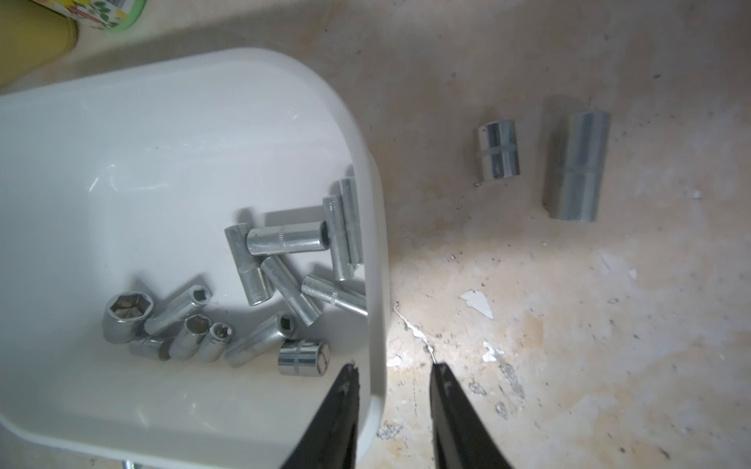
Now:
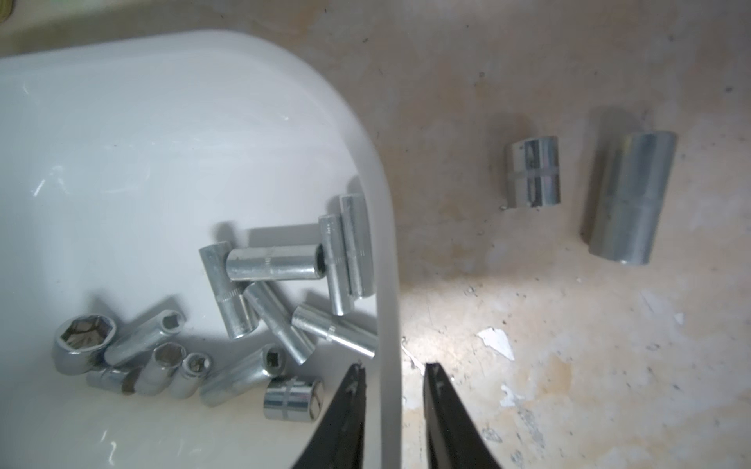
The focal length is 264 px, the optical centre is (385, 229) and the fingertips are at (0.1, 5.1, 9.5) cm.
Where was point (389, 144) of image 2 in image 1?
[380, 136]
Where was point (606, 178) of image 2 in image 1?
[558, 154]
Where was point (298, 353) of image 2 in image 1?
[307, 316]
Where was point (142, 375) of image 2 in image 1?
[176, 342]
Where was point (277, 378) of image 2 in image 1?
[289, 340]
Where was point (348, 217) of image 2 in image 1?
[347, 196]
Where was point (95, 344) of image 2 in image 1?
[137, 316]
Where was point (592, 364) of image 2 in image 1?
[561, 319]
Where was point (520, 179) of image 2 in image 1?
[486, 156]
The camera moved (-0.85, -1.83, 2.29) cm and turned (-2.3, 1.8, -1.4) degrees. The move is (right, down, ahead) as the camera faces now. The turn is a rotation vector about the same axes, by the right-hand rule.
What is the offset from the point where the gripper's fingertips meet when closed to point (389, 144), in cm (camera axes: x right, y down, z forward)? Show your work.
Same point in image 1: (380, 136)
Lens distortion: small
With the camera's turn undone = (380, 136) rotated by (2.3, -1.8, 1.4) degrees = (374, 124)
Parallax in y = 124 - 144 = -20 px
Pixels from centre = 124 - 229 = -105 px
Depth = (focal length * move down - pixels from centre * move ahead) / parallax = (264 * (-1.83) - (-105) * 2.29) / (-20) = (-483.12 - (-240.45)) / (-20) = -242.67 / (-20) = 12.1 cm
Right of the camera ~ 0.2 cm
Down from the camera ~ -3.7 cm
Offset = (right, down, depth) - fingertips = (0.2, -3.7, 12.1) - (0.1, 5.1, 9.5) = (0.1, -8.8, 2.6) cm
Between the fingers? no
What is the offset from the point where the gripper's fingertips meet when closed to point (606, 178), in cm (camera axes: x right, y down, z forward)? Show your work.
Same point in image 1: (558, 154)
Lens distortion: small
With the camera's turn undone = (558, 154) rotated by (2.3, -1.8, 1.4) degrees = (550, 148)
Parallax in x = 550 - 606 = -56 px
Pixels from centre = 550 - 385 = 165 px
Depth = (focal length * move right - pixels from centre * move ahead) / parallax = (264 * (-0.85) - 165 * 2.29) / (-56) = (-224.4 - 377.85) / (-56) = -602.25 / (-56) = 10.8 cm
Right of the camera ~ 9.0 cm
Down from the camera ~ -1.9 cm
Offset = (right, down, depth) - fingertips = (9.0, -1.9, 10.8) - (0.1, 5.1, 9.5) = (8.9, -7.0, 1.3) cm
Between the fingers? no
